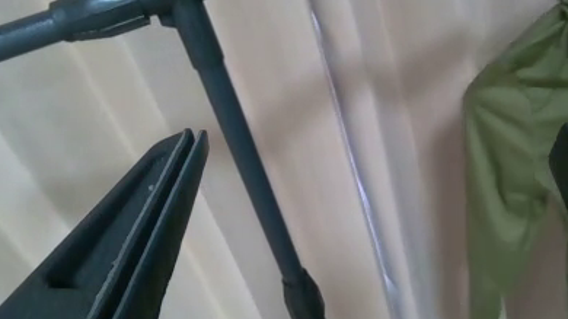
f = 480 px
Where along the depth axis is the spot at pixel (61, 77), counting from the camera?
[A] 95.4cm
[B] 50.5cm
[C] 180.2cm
[B]
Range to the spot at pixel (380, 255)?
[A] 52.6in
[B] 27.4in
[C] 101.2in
[B]
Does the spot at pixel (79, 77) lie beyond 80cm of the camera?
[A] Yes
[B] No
[B]
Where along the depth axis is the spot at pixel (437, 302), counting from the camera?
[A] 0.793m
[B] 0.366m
[A]
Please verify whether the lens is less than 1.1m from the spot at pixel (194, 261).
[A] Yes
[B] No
[A]
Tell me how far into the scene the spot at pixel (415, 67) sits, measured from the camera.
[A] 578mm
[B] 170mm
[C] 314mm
[A]
